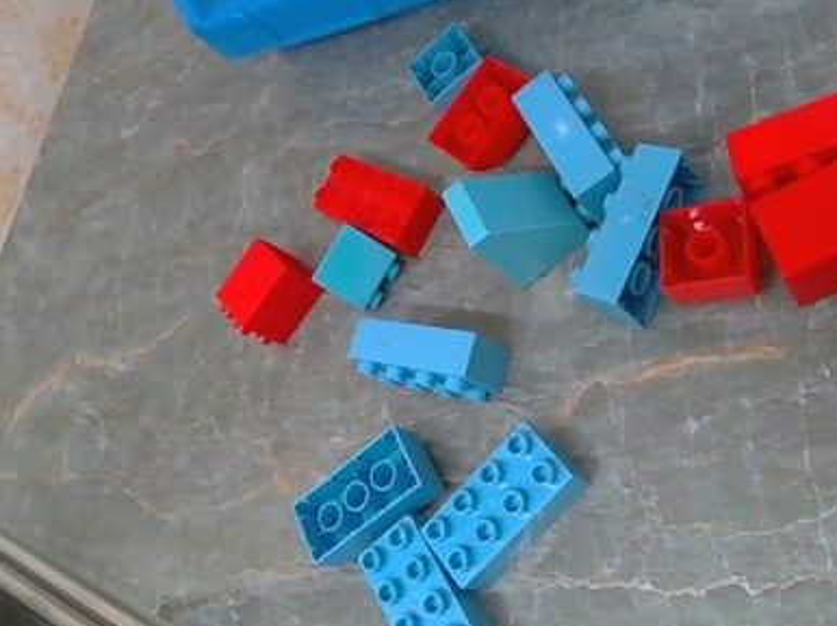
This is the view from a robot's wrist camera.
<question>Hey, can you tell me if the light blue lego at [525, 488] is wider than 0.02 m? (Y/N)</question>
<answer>Y</answer>
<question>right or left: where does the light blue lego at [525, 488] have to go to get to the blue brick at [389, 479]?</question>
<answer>left</answer>
